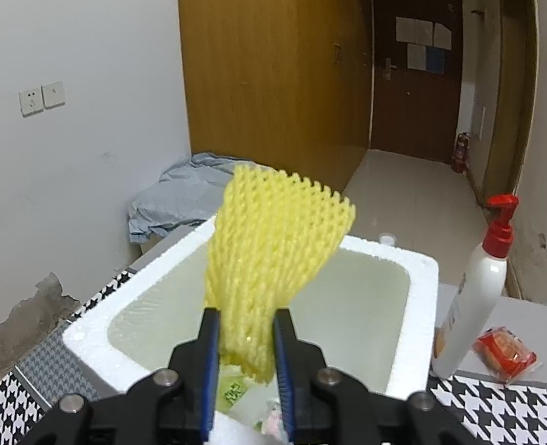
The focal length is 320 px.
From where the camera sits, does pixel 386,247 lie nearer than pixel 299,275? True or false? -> false
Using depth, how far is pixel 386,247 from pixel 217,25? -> The distance is about 1380 mm.
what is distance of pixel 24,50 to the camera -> 644 mm or so.
